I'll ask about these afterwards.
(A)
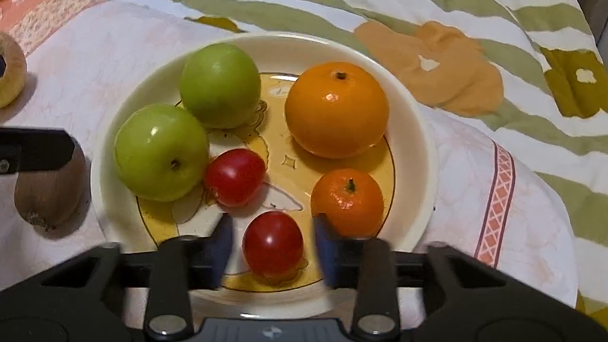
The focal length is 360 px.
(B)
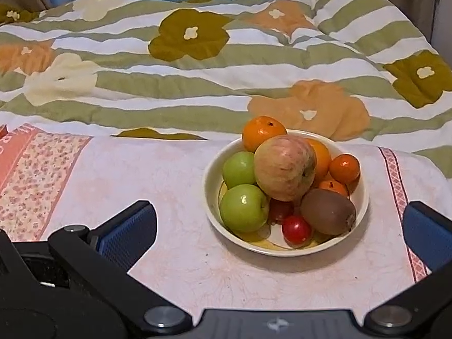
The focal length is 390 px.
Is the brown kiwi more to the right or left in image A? left
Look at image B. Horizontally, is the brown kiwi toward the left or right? right
